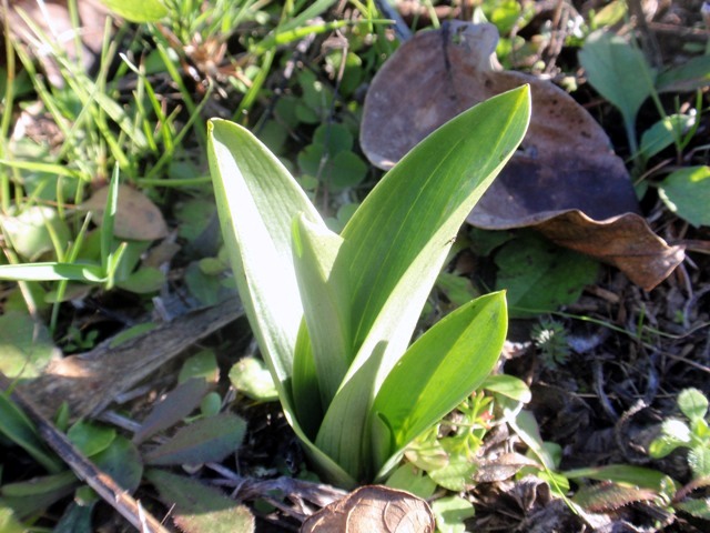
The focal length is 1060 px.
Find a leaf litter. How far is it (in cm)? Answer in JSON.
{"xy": [538, 172], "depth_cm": 38.3}
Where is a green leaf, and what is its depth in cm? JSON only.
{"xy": [415, 245], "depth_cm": 26.7}
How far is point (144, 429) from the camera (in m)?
0.316
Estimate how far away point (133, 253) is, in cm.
37.0
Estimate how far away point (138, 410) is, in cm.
33.5
